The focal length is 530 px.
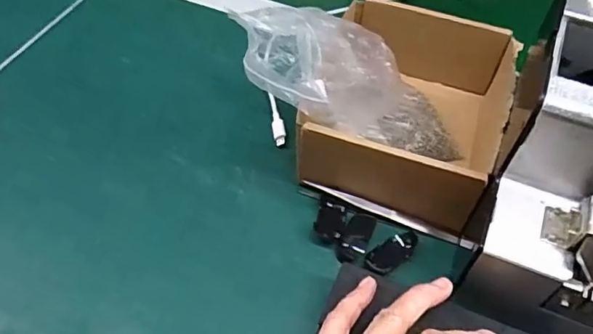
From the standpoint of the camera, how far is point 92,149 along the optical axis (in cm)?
41.8

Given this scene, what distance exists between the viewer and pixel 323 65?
370 millimetres

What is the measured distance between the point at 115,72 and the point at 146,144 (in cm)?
9.9

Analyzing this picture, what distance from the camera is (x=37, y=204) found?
0.37 metres

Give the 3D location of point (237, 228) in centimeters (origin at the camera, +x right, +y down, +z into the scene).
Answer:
(-4.4, 4.6, 39.5)

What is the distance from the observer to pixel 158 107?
1.532 ft

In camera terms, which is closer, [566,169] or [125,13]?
[566,169]

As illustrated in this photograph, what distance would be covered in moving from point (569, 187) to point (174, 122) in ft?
1.01

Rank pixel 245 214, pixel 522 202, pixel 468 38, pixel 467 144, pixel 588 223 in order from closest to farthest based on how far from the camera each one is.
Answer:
1. pixel 588 223
2. pixel 522 202
3. pixel 245 214
4. pixel 467 144
5. pixel 468 38

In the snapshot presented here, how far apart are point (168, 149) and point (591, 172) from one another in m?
0.30

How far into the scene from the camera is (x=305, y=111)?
0.38 m

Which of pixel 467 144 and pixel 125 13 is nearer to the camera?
pixel 467 144

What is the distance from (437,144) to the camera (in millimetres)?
425

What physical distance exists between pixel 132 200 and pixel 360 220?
172 mm

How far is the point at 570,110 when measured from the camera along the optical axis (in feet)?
0.90

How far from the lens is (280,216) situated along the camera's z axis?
39.9cm

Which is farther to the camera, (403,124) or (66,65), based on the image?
(66,65)

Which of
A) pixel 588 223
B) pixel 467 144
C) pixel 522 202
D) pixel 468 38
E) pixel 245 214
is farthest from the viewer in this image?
pixel 468 38

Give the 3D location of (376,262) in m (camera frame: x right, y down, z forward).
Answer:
(0.056, 0.067, 0.370)

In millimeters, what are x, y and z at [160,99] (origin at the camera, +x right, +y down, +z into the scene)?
(-122, -60, 473)

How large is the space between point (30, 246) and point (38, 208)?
0.03 m

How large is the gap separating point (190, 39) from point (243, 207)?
8.62 inches

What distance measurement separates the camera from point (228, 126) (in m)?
0.45
